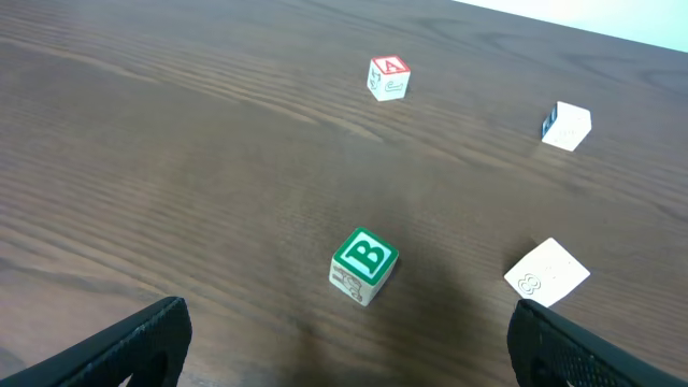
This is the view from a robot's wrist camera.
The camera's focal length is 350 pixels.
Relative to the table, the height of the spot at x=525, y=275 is 1.6 cm.
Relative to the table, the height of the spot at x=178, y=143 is 0.0 cm.
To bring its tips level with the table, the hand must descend 11.5 cm.
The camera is 21.1 cm above the table.
